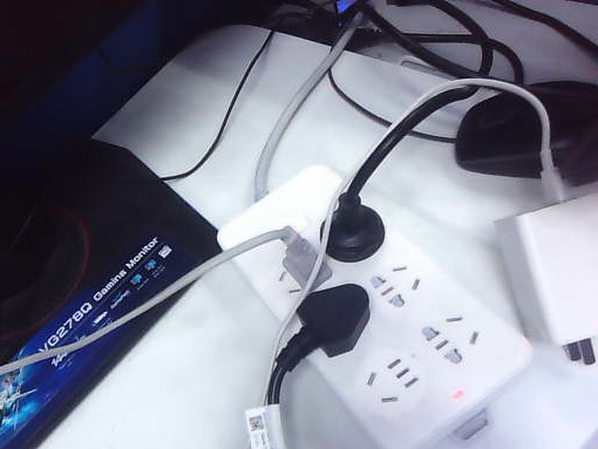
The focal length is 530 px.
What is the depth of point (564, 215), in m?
0.27
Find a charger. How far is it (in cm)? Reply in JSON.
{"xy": [549, 245], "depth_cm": 26.8}
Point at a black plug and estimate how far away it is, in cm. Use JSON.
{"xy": [333, 313], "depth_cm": 28.6}
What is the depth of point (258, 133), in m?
0.43
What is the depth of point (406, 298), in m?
0.30
